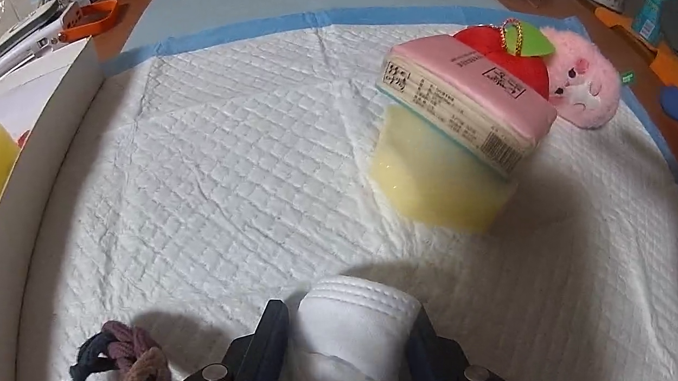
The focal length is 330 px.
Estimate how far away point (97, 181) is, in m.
0.150
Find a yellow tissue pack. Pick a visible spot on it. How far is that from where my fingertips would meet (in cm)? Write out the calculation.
Where the fingertips would meet: at (343, 318), depth ~ 13.1 cm
Yellow tissue pack: at (427, 175), depth ~ 12.6 cm
Forward = object depth - fingertip depth = 12.6 - 13.1 = -0.5 cm
Right of the fingertips ~ 3.3 cm
Down from the fingertips ~ -5.7 cm
Total distance = sqrt(forward**2 + right**2 + down**2) = sqrt((-0.5)**2 + 3.3**2 + (-5.7)**2) = 6.6 cm
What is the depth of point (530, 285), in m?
0.134
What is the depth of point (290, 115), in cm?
17.5
